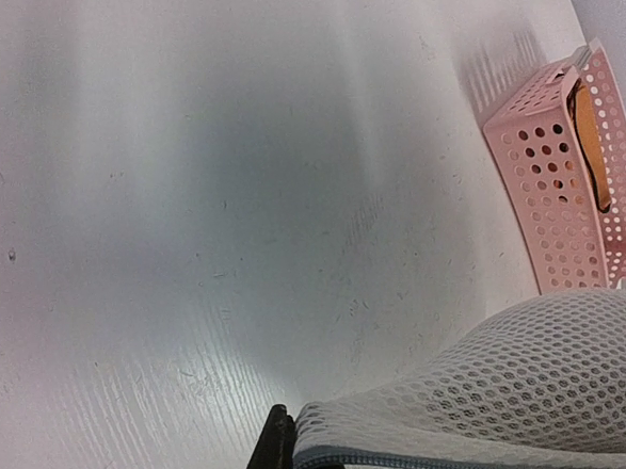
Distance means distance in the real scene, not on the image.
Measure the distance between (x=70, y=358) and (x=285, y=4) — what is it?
0.751 ft

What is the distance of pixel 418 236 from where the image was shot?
9.30 inches

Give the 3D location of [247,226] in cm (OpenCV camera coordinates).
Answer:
(-3.3, -0.4, 18.2)

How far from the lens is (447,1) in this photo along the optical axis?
265 millimetres

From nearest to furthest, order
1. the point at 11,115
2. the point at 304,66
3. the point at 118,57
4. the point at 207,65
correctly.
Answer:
the point at 11,115
the point at 118,57
the point at 207,65
the point at 304,66

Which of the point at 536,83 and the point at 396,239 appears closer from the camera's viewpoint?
the point at 396,239

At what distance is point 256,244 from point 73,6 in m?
0.165

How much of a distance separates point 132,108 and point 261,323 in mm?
127

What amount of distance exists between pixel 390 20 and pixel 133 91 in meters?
0.185

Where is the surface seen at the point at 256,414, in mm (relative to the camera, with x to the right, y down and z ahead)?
(-30, 99, 183)

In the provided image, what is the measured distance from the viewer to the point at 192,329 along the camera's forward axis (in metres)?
0.168

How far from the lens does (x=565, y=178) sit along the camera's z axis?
22.9 centimetres

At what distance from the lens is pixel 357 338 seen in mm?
213

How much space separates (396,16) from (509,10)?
20.7 centimetres

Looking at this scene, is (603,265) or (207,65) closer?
(207,65)

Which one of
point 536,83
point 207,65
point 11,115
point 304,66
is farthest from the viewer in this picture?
point 536,83

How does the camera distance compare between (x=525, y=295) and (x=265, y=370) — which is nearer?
(x=265, y=370)

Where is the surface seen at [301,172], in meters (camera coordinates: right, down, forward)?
(-0.006, -0.034, 0.197)

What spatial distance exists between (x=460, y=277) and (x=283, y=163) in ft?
0.520

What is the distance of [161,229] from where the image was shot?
162mm

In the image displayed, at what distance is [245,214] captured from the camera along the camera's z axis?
18.2 centimetres

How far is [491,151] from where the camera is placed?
27.9 cm

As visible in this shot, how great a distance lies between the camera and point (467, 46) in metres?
0.273
